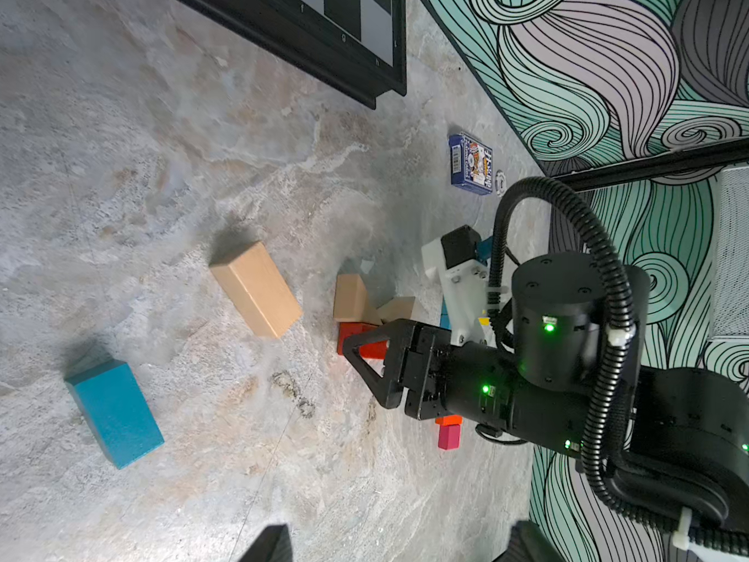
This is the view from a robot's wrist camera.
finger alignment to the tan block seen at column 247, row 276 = Left: 10 cm and up: 0 cm
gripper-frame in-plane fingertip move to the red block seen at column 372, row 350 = Left: 2 cm and down: 8 cm
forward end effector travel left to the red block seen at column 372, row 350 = 23 cm
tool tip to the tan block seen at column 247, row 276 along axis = 17 cm
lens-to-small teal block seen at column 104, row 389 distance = 19 cm
